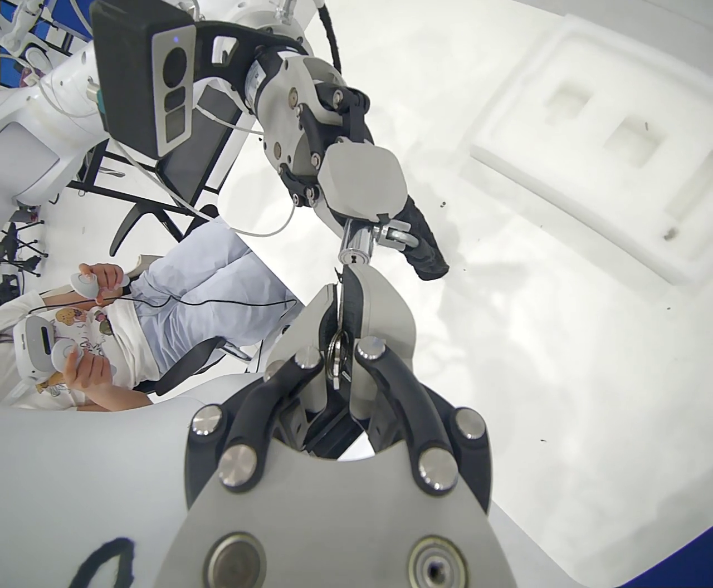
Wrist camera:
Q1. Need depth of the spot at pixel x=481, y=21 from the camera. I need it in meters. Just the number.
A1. 0.379

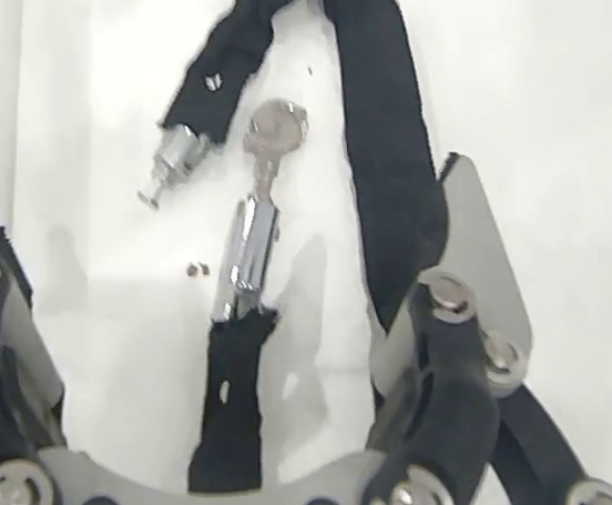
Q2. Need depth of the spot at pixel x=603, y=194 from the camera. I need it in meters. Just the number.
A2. 0.257

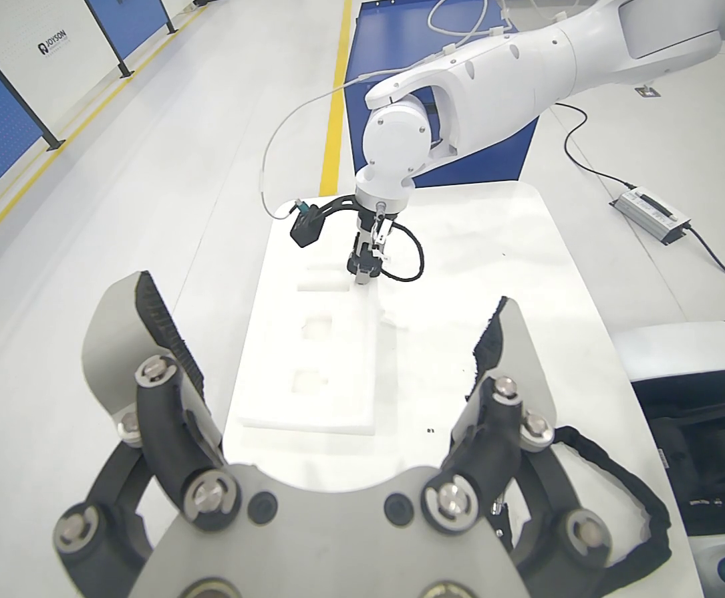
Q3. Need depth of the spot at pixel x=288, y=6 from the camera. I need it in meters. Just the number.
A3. 3.732

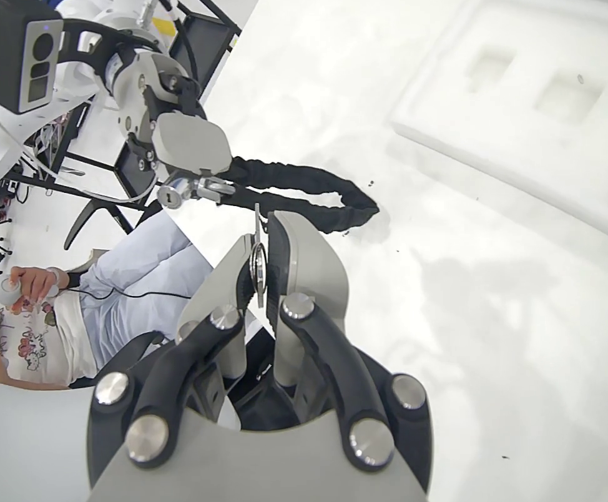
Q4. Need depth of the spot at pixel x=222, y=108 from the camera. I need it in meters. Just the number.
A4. 0.622

